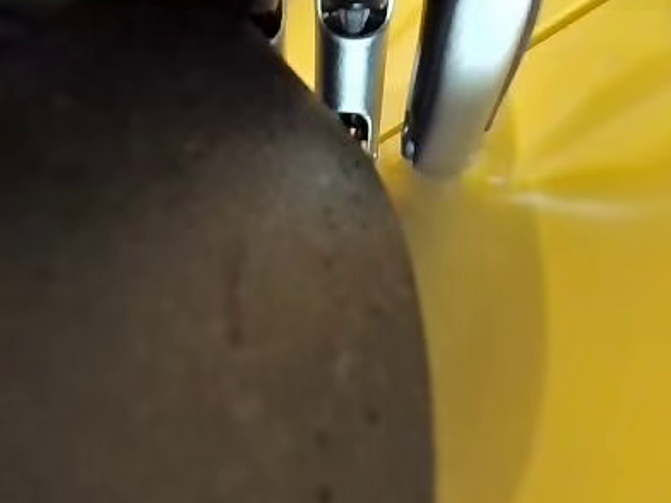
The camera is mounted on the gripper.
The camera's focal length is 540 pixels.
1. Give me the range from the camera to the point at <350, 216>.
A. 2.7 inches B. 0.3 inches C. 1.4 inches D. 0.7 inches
A
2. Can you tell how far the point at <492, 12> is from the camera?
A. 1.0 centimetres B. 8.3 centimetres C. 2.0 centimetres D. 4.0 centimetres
B
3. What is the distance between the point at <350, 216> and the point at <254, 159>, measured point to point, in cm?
1.5 centimetres
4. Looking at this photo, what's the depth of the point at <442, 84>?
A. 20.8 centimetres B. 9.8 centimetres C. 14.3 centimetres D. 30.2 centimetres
B
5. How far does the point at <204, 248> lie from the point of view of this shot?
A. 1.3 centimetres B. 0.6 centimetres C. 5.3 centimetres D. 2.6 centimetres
C
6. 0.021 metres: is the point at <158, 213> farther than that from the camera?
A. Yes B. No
A
